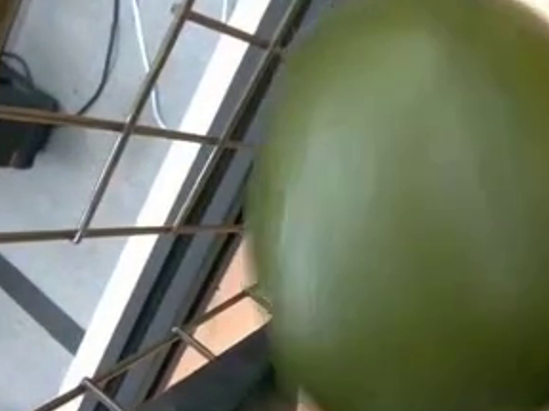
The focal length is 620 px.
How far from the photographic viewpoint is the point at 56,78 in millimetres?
1388

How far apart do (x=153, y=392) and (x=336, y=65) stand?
0.201 meters

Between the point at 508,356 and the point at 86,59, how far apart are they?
4.511 ft

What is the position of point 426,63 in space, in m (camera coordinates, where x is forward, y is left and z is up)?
(0.066, -0.016, 0.015)

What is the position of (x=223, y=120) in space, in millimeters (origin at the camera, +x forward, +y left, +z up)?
(203, 15, 27)

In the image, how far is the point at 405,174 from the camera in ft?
0.213

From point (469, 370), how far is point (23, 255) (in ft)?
5.113

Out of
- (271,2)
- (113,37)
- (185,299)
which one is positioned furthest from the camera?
(113,37)

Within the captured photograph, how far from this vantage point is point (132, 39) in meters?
1.280

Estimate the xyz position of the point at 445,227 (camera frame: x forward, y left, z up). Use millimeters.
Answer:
(64, -18, -2)

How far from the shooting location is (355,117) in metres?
0.068

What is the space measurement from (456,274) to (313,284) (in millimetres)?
16

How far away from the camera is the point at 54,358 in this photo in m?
1.491

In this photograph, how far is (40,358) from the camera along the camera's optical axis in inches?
59.64

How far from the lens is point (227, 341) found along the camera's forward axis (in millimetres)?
228

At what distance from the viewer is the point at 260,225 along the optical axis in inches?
2.99

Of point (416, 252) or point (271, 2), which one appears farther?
point (271, 2)

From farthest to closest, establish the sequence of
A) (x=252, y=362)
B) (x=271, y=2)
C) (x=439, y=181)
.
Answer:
(x=271, y=2), (x=252, y=362), (x=439, y=181)

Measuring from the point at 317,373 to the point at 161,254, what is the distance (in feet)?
0.501

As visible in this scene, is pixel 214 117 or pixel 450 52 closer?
pixel 450 52

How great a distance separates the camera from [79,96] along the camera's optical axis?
4.466 feet

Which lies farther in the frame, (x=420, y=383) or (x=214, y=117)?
(x=214, y=117)

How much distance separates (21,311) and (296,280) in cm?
158.6
